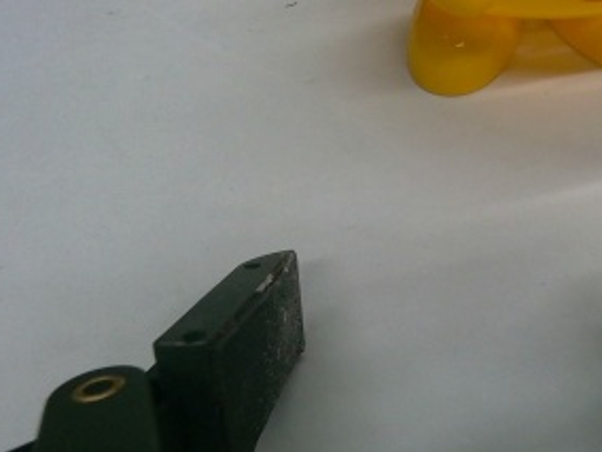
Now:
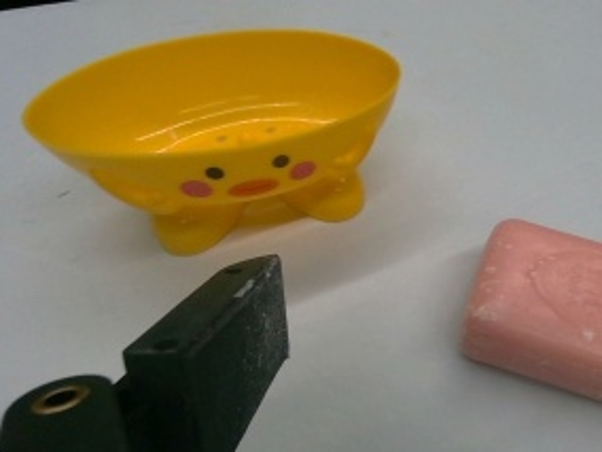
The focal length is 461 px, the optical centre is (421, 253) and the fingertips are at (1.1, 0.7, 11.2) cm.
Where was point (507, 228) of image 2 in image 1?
out of view
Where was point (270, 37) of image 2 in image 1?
out of view
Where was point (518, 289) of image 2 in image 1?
out of view
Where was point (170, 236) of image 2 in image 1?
[428, 66]
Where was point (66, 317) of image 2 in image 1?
[305, 149]
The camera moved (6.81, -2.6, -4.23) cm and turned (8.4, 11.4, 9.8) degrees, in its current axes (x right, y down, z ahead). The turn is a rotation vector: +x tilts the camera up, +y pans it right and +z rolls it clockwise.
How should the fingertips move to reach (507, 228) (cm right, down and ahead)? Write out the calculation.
Same point in image 1: out of view, so can't triangulate
Depth by eye ≈ 16.6 cm
Right of the camera = (x - centre x) × depth / focal length = (507 - 421) × 16.6 / 461 = 3.1 cm
Down from the camera = (y - centre y) × depth / focal length = (228 - 253) × 16.6 / 461 = -0.9 cm
Offset = (right, down, depth) - fingertips = (3.1, -0.9, 16.6) - (1.1, 0.7, 11.2) = (2.0, -1.6, 5.4) cm
Between the fingers? no
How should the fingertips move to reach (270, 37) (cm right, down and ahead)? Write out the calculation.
Same point in image 1: out of view, so can't triangulate
Depth by eye ≈ 18.8 cm
Right of the camera = (x - centre x) × depth / focal length = (270 - 421) × 18.8 / 461 = -6.2 cm
Down from the camera = (y - centre y) × depth / focal length = (37 - 253) × 18.8 / 461 = -8.8 cm
Offset = (right, down, depth) - fingertips = (-6.2, -8.8, 18.8) - (1.1, 0.7, 11.2) = (-7.3, -9.5, 7.6) cm
Between the fingers? no
